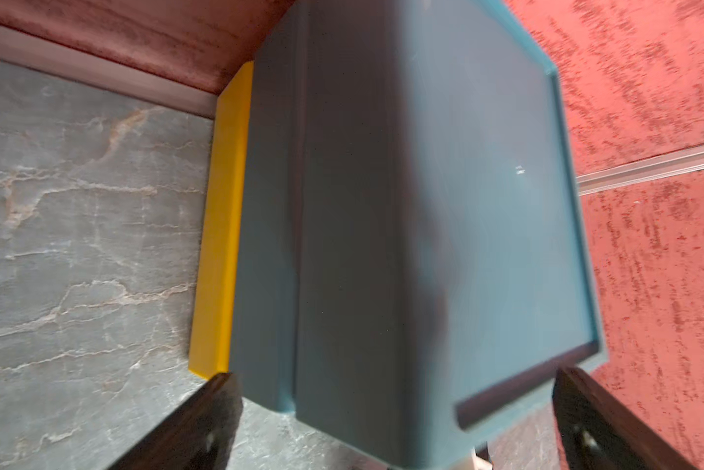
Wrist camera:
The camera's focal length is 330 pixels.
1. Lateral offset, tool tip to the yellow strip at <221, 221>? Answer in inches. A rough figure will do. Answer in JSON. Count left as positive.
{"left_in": 5}
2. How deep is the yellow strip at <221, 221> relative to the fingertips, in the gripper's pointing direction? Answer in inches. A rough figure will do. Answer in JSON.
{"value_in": 5}
